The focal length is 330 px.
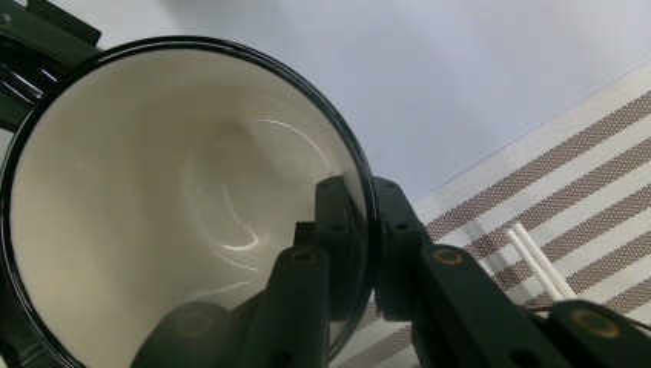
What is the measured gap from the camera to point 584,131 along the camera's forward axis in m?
0.194

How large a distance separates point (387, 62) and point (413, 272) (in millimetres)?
160

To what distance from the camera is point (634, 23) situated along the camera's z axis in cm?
19.3

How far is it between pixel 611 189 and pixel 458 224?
0.297ft

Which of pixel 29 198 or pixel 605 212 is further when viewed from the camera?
pixel 605 212

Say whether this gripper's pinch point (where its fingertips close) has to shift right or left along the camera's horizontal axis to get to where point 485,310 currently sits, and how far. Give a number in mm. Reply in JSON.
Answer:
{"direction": "right", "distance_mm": 17}

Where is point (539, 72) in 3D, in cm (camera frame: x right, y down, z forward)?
(12.7, -6.6, 19.6)

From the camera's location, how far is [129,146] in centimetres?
8.9

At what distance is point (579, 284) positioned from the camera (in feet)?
0.632

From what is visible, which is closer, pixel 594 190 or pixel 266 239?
pixel 266 239

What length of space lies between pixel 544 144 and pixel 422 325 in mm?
174

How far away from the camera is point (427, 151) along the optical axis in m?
0.199

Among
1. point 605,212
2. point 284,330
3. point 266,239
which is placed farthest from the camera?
point 605,212

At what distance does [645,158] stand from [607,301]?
85 millimetres

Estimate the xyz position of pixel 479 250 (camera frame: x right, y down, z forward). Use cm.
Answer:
(9.1, 4.0, 19.6)

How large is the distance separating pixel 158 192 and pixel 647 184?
0.255 m

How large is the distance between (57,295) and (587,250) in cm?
24.3

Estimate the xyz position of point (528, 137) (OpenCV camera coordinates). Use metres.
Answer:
(0.120, -0.027, 0.196)

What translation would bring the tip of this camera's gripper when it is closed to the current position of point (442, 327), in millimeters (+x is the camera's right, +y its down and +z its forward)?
(12, 18, -55)

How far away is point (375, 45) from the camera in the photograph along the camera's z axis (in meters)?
0.202

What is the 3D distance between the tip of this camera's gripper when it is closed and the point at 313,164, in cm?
5.3

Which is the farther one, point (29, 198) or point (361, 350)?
point (361, 350)

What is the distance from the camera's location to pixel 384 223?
7.8 cm

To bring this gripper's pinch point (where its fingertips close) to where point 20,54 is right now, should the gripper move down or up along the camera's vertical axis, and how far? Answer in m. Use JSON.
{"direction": "up", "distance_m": 0.037}

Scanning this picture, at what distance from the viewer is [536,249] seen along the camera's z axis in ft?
0.525

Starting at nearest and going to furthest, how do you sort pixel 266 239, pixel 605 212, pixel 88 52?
pixel 88 52, pixel 266 239, pixel 605 212

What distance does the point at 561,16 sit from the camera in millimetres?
196
